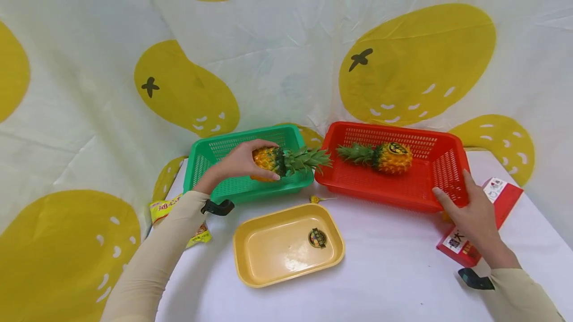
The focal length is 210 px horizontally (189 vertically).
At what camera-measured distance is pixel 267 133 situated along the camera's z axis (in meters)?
0.69

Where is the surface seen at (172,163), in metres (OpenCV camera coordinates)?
(-0.385, 0.014, 0.741)

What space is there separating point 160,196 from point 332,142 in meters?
0.60

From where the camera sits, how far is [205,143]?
69.5 cm

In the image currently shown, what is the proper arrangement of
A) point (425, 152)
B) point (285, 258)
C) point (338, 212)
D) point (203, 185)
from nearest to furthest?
1. point (203, 185)
2. point (285, 258)
3. point (338, 212)
4. point (425, 152)

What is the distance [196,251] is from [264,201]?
9.09 inches

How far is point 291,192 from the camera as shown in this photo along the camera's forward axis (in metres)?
0.62

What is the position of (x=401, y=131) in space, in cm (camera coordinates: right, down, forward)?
(36.1, -9.8, 63.3)

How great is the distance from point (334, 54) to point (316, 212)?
0.44m

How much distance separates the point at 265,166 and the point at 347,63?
336 mm

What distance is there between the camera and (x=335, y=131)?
665 millimetres

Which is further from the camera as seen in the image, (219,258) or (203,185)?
(219,258)

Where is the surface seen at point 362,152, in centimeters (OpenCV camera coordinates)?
(23.7, -2.7, 61.9)

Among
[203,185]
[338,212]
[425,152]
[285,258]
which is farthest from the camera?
[425,152]

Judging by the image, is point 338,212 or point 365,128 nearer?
point 338,212

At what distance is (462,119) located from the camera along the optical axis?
0.59 m

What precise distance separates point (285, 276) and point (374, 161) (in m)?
0.40

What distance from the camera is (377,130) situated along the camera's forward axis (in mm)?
648

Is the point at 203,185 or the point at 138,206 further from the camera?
the point at 138,206

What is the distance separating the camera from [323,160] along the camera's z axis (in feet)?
1.56

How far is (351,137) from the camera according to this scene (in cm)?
67.8

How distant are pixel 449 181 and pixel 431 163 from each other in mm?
104

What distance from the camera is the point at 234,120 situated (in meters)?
0.65
